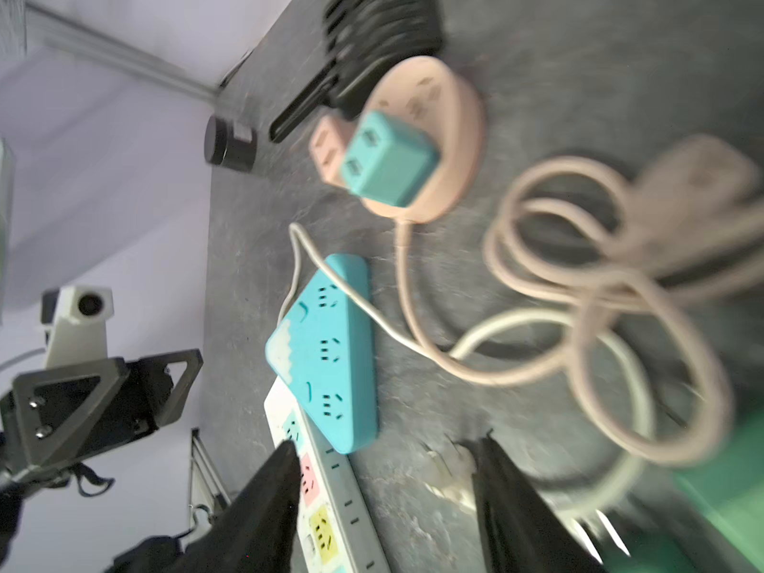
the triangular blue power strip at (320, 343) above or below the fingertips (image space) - above
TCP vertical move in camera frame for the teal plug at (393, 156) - up
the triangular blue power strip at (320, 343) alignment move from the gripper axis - left 0.05 m, then down 0.08 m
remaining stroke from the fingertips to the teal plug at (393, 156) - 0.12 m
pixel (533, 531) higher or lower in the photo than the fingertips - lower
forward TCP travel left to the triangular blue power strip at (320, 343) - 0.16 m
